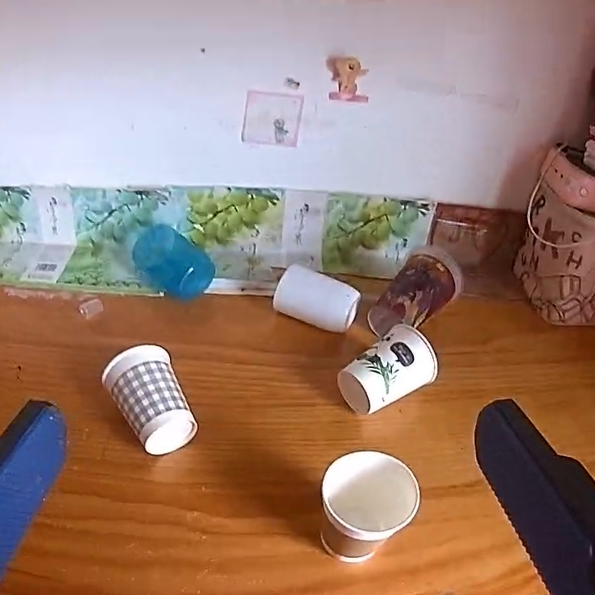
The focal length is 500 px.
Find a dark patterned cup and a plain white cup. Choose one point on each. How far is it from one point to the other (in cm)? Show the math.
Dark patterned cup: at (414, 287), depth ≈ 56.2 cm
Plain white cup: at (315, 297), depth ≈ 56.7 cm
Gap across the image ≈ 11.7 cm
Depth gap = 56.7 − 56.2 = 0.5 cm
Straight-line distance = √(gap across the image² + depth gap²) = √(11.7² + 0.5²) = 11.7 cm
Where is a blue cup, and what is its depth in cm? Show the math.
Position in the image: (172, 262)
Edge pixels: (152, 288), (189, 239)
Size in pixels = √((189 − 152)² + (288 − 239)²) = 61 px
Actual size ≈ 7.9 cm
Depth = focal length × actual size ÷ size in pixels = 500 × 7.9 ÷ 61 = 64.8 cm
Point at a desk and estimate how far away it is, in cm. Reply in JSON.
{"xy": [184, 563], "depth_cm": 34.1}
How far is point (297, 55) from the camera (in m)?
0.564
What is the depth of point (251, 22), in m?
0.541
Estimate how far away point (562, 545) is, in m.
0.064
